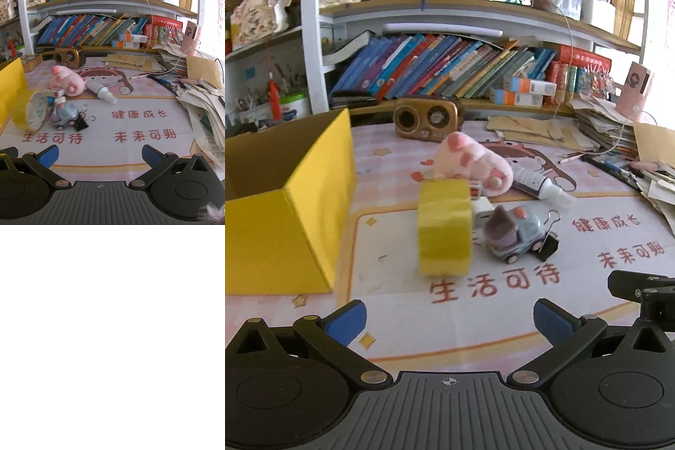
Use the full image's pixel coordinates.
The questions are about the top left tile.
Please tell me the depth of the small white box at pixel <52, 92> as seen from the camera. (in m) Its depth is about 0.287 m.
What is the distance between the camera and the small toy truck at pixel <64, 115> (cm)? 23.3 cm.
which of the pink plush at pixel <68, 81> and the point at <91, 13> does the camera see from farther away Farther: the point at <91, 13>
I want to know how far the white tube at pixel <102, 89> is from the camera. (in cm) 31.8 cm or so.
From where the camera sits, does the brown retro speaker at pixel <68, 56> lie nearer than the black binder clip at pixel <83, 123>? no
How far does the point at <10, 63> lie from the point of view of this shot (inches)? It's about 11.9 in away.
